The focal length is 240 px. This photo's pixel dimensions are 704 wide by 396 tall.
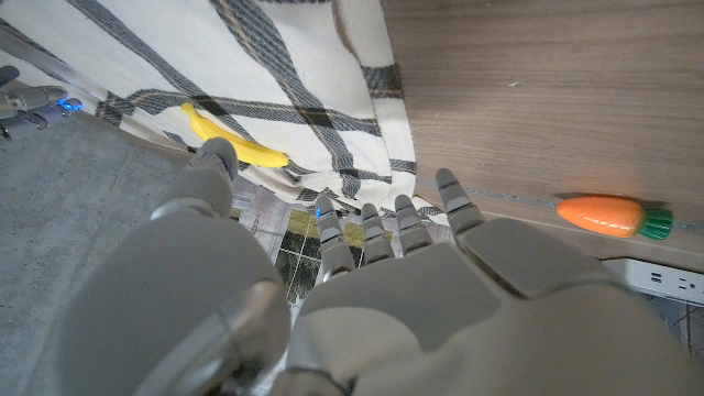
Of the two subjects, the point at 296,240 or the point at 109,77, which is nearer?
the point at 109,77

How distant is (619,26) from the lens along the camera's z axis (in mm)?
124

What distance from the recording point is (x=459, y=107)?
0.21m

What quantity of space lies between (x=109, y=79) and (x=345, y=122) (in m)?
0.34

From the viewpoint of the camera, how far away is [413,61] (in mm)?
181

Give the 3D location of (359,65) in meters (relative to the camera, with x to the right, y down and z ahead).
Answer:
(0.010, -0.104, 0.199)

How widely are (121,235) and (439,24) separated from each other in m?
1.10

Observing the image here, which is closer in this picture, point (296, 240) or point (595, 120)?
point (595, 120)

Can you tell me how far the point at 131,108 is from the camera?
1.389 ft

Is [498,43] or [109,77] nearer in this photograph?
[498,43]

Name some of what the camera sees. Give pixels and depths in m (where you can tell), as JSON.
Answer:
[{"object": "scarf", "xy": [275, 66], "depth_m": 0.230}, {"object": "banana", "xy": [238, 143]}, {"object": "carrot", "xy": [604, 215], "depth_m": 0.272}]

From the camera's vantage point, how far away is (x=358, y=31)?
170 millimetres

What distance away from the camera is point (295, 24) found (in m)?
0.18

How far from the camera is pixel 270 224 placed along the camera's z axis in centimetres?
81.0

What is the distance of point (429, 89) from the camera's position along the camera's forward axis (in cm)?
20.3

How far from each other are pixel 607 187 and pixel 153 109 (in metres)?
0.62

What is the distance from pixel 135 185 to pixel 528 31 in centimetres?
109.7

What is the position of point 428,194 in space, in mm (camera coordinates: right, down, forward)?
(151, -17, 450)
